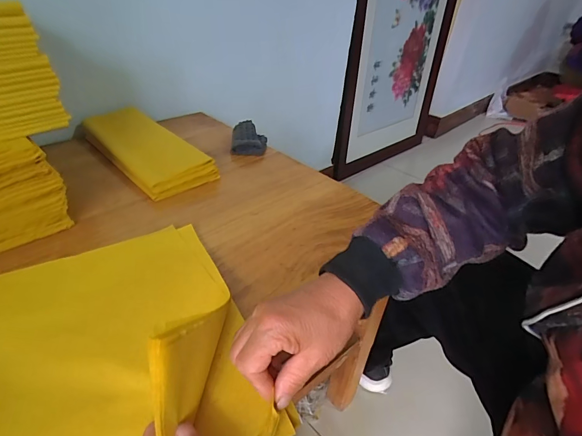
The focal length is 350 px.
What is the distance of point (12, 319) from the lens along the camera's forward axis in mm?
326

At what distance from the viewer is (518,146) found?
291 millimetres

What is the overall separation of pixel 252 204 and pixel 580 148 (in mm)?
389

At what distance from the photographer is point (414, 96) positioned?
170.6 cm

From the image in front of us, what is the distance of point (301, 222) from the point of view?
0.510 meters

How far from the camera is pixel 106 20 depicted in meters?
0.602

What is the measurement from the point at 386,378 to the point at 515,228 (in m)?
0.588

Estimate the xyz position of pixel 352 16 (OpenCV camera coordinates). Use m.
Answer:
(0.188, -0.621, 1.104)

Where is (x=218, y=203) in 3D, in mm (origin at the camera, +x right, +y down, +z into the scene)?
(-115, -21, 538)

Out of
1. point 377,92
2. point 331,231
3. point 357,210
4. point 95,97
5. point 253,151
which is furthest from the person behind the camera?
point 377,92

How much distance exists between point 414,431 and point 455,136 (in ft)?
5.884

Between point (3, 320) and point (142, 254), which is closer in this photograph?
point (3, 320)

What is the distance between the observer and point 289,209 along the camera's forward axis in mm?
529

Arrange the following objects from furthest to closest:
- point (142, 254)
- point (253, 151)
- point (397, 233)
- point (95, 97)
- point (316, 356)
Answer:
point (95, 97)
point (253, 151)
point (142, 254)
point (397, 233)
point (316, 356)

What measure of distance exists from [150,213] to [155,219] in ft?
0.072

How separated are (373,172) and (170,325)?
1.561 meters

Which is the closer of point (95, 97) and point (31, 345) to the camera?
point (31, 345)

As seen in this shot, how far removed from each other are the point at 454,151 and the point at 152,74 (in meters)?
1.823

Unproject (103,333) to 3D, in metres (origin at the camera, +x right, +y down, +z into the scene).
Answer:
(-0.186, 0.115, 0.327)

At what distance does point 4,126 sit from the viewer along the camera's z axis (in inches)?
15.94

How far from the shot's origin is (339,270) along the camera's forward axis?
30.0 cm

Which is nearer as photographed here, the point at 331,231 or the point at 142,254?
the point at 142,254

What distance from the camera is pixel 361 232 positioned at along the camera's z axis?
1.047 feet
